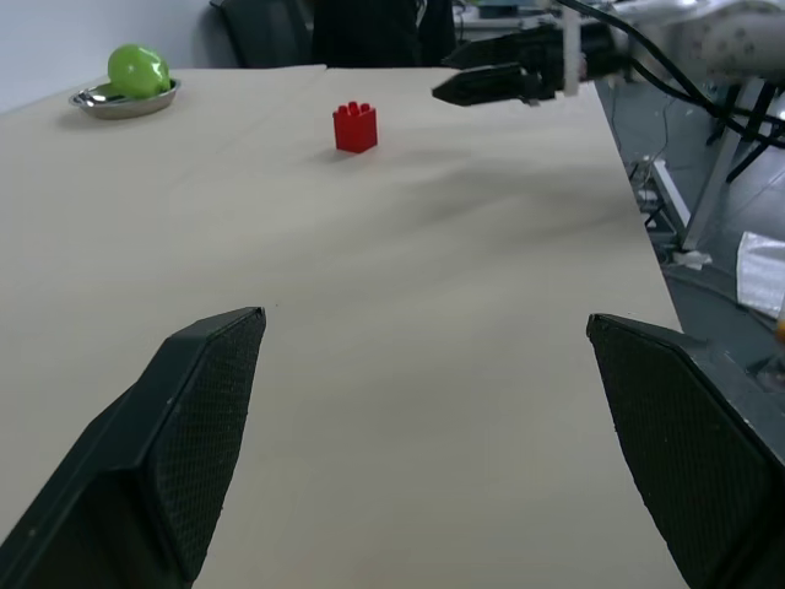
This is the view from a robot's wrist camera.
Input: What's the distance to the red cube from the camera position?
Output: 46.6 centimetres.
Input: For my lab report, what is the width of the red cube?
Output: 4.2 centimetres.
